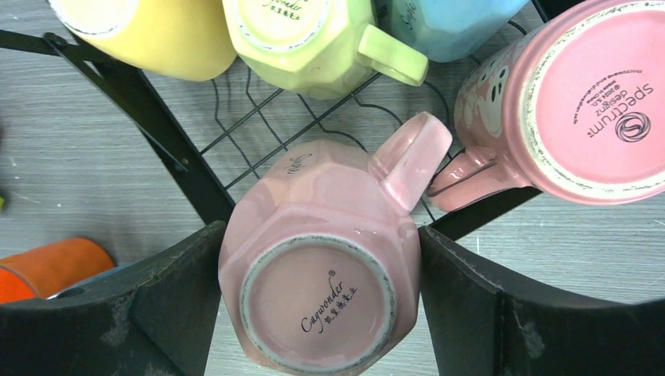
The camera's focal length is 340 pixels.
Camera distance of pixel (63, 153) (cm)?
34.8 centimeters.
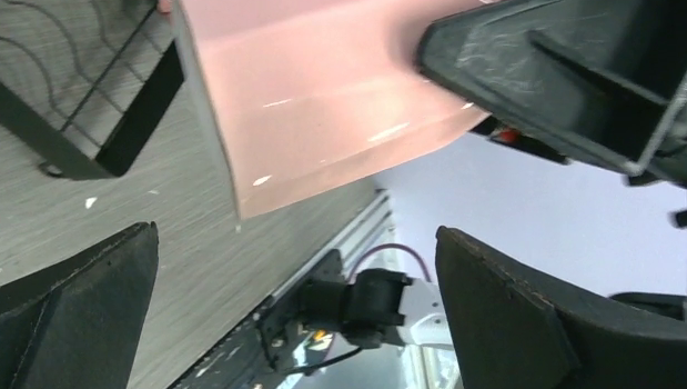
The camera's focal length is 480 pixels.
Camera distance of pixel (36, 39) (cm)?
31.8 centimeters.
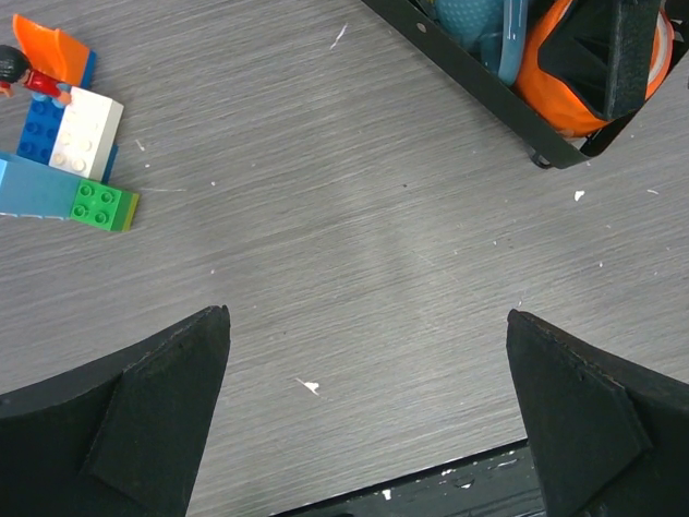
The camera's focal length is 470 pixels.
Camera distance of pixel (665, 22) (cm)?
27.3 centimeters.
